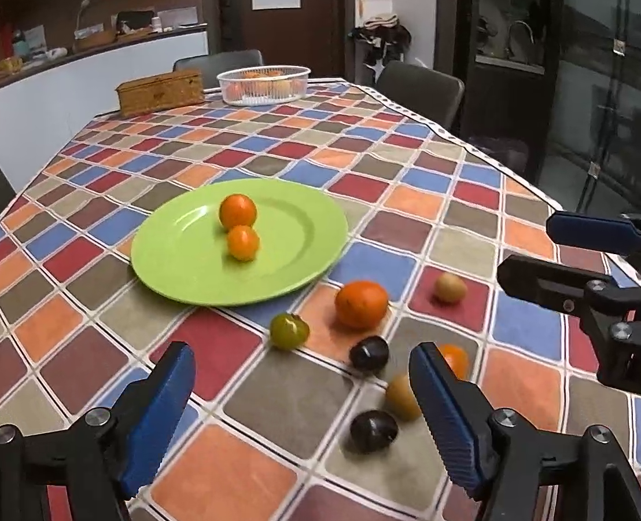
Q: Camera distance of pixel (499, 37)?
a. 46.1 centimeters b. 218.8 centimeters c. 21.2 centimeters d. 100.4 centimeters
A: b. 218.8 centimeters
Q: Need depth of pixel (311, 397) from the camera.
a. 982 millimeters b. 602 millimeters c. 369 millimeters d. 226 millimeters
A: d. 226 millimeters
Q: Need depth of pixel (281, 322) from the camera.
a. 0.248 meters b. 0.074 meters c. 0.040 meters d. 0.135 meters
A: a. 0.248 meters
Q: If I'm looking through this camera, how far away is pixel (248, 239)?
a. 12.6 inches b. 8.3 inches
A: a. 12.6 inches
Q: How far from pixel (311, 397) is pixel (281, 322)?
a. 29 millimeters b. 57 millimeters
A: b. 57 millimeters
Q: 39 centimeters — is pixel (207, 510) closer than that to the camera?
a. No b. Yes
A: b. Yes
